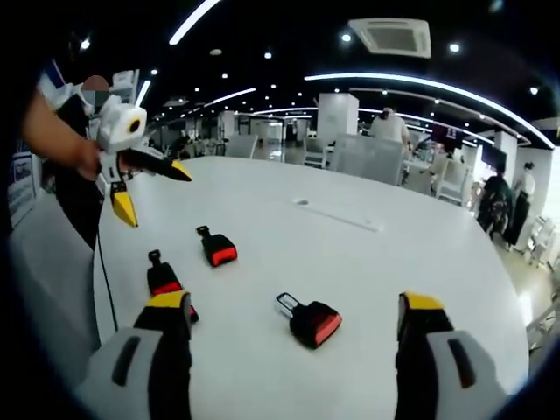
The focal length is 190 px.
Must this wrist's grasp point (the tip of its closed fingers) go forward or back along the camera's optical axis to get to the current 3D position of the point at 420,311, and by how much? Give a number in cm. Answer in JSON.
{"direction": "back", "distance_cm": 5.7}

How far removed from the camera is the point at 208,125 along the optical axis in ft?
18.135

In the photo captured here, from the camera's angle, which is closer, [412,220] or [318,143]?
[412,220]

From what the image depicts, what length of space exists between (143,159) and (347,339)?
39.2 cm

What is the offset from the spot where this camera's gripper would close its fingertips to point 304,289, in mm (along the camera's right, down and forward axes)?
(22, 50, 136)

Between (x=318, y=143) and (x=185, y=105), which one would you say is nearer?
(x=318, y=143)

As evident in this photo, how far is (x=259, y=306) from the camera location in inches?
8.99

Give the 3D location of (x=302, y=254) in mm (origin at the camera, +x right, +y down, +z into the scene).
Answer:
(30, 74, 344)

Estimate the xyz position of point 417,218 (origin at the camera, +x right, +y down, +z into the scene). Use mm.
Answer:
(450, 12, 519)

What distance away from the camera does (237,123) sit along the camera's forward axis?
570.7cm

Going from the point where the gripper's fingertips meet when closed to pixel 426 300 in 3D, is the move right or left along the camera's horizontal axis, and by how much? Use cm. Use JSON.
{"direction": "right", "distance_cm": 7.8}

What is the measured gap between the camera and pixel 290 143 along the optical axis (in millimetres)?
5788

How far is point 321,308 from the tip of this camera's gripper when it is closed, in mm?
94

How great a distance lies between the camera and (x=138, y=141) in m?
0.210

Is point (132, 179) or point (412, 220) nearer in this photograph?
point (412, 220)

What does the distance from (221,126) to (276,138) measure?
191.7 cm

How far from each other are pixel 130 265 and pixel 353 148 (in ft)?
3.897

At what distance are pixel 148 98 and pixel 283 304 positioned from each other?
6645 mm

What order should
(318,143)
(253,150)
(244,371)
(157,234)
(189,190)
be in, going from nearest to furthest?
(244,371), (157,234), (189,190), (253,150), (318,143)

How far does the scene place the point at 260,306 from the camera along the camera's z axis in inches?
8.99

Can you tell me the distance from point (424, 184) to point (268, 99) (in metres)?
5.698

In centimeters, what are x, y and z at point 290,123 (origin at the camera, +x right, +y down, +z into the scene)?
(12.3, -314.9, 585.1)

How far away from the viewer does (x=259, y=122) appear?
18.934ft

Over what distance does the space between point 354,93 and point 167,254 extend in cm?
606.3

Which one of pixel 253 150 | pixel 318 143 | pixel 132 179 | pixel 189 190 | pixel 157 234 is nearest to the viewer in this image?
pixel 157 234

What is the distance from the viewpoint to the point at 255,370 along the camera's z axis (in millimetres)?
143

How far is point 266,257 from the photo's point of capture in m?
0.329
